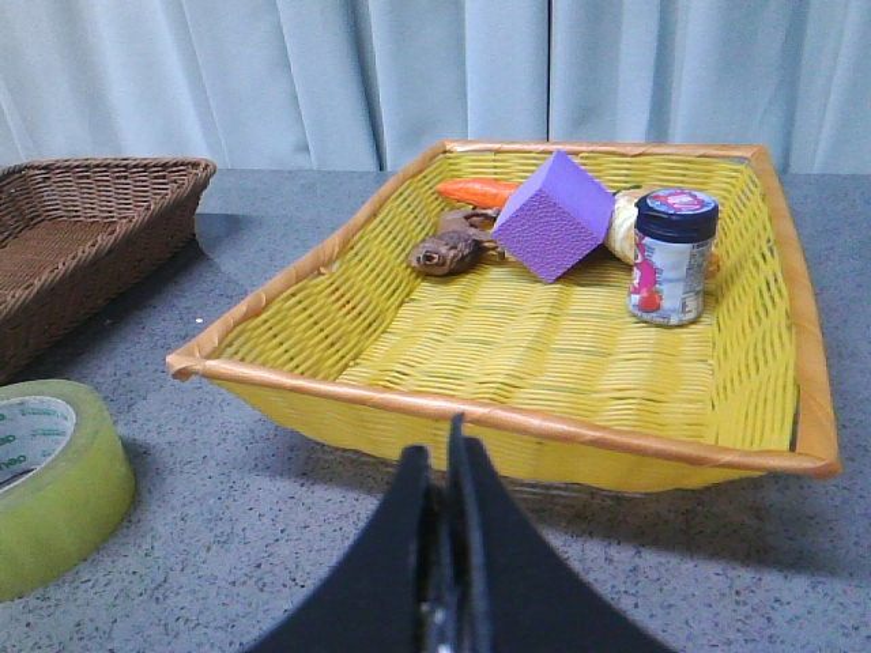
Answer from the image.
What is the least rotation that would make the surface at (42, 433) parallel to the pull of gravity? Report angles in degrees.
0 deg

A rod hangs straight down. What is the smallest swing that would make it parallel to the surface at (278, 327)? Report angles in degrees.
30 deg

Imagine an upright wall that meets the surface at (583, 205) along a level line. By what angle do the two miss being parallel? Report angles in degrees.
44 deg

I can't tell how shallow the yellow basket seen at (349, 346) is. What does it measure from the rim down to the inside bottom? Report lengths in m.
0.072 meters

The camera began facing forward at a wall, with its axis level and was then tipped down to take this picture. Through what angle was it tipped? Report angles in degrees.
32 deg

